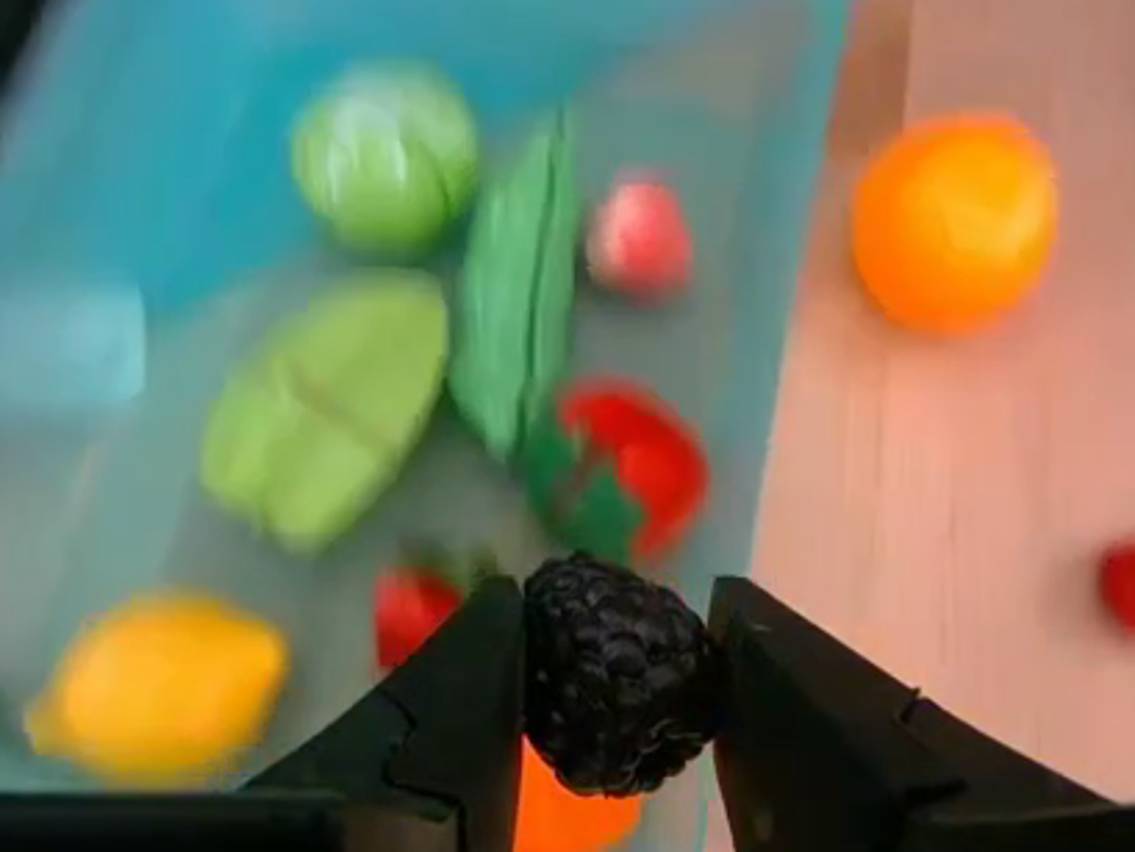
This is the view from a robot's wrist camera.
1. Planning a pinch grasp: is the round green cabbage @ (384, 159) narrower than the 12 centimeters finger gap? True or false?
True
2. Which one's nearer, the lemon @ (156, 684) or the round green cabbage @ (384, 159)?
The lemon
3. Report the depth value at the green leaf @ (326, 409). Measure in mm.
215 millimeters
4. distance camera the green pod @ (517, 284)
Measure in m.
0.241 meters
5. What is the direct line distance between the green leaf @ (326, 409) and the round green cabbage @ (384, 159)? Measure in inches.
2.8 inches
